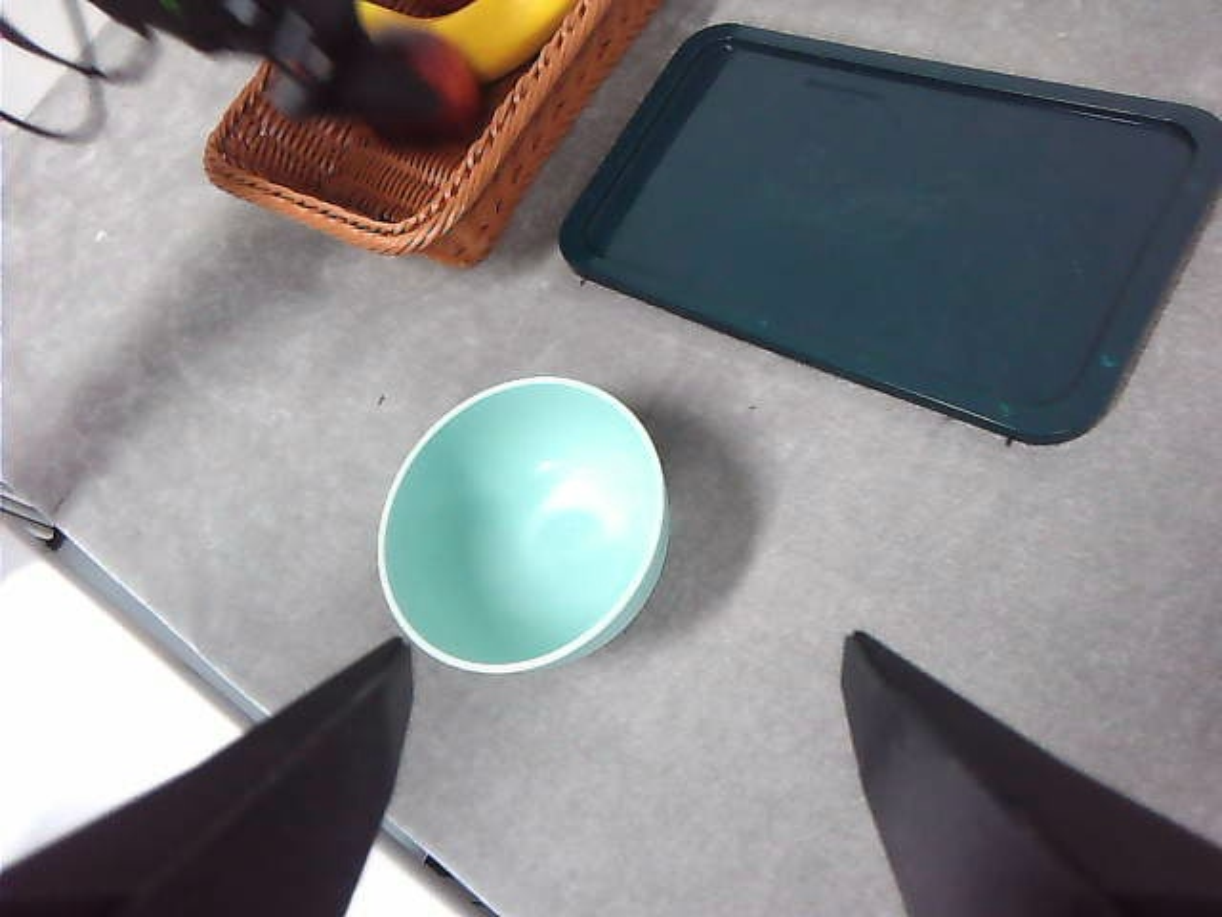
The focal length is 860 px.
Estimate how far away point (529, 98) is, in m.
0.413
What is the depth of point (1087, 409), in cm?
32.3
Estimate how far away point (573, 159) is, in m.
0.473
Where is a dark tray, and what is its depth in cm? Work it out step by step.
Pixel: (898, 213)
Opposite edges: (640, 104), (1169, 297)
Apparent size = sqrt((1169 - 640)^2 + (297 - 104)^2) = 563 px
Actual size: about 27.2 cm
Distance from the camera = focal length * actual size / apparent size = 860 * 27.2 / 563 = 41.5 cm
